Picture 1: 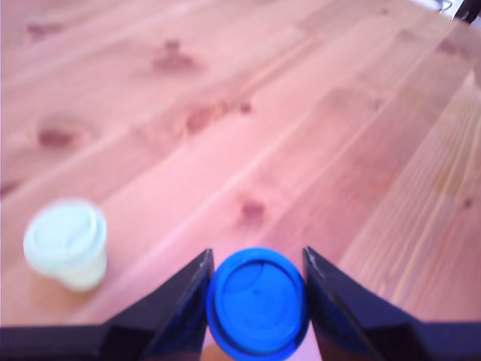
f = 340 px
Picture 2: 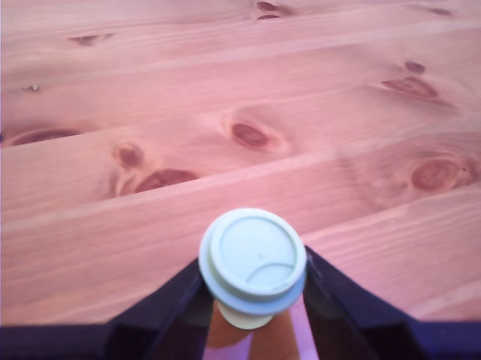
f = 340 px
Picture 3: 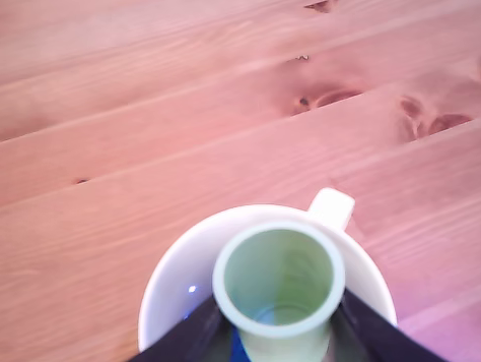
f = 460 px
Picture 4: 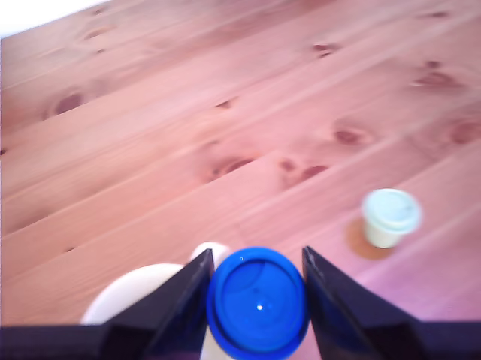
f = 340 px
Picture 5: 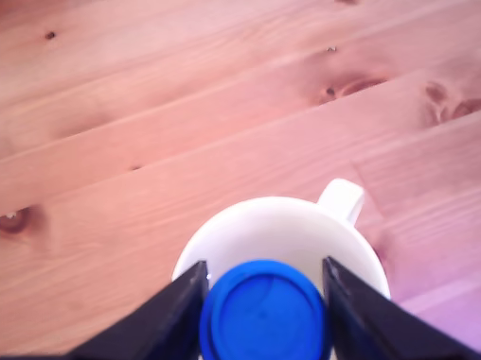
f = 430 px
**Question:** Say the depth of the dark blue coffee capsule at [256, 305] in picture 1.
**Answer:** ~4 inches

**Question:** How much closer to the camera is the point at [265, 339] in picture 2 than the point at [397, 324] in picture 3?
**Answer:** 3 inches

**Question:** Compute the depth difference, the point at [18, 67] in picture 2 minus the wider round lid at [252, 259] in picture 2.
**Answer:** ~4 inches

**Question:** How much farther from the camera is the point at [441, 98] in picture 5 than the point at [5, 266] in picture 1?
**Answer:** 4 inches

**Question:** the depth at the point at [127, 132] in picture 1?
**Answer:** ~10 inches

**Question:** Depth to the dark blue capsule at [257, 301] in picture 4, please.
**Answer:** ~4 inches

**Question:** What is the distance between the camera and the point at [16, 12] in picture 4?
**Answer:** ~20 inches

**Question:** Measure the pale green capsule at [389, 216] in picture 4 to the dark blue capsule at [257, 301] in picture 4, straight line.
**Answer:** ~6 inches

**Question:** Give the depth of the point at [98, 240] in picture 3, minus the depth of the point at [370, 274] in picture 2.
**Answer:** 4 inches

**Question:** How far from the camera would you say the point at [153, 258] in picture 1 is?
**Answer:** ~8 inches

